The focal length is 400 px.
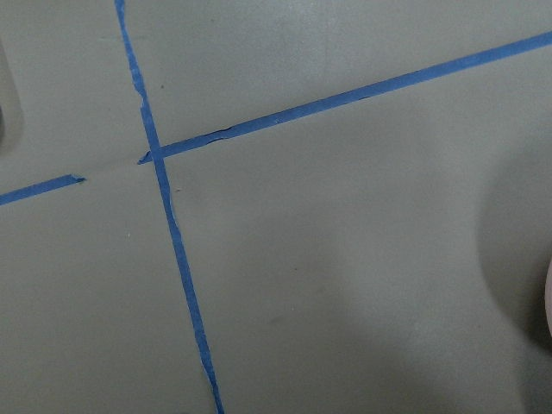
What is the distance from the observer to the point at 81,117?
37.2cm

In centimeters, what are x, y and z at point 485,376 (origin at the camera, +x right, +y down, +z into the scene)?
(17.2, 14.1, 32.9)

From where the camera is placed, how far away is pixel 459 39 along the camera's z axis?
0.329 meters

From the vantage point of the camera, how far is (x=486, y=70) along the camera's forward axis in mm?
327

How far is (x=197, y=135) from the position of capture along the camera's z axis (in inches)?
14.11

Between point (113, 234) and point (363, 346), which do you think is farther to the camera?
point (113, 234)

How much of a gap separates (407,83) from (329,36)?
0.077 metres

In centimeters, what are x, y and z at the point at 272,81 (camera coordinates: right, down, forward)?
(-0.4, -10.9, 35.0)

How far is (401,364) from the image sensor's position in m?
0.338

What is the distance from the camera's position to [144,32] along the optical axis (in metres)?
0.364

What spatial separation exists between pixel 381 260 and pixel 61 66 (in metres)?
0.343

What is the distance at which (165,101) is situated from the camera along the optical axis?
362 mm

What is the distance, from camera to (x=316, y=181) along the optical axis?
1.133 feet

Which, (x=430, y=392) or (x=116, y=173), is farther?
(x=116, y=173)

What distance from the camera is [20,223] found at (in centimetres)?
38.2

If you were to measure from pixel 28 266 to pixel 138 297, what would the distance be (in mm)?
115

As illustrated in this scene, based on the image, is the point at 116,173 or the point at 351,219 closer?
the point at 351,219

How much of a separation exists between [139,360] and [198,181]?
0.570 ft

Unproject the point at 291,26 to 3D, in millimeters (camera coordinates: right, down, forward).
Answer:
(12, -156, 347)

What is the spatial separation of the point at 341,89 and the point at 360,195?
3.64 inches

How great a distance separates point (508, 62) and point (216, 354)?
1.152 feet
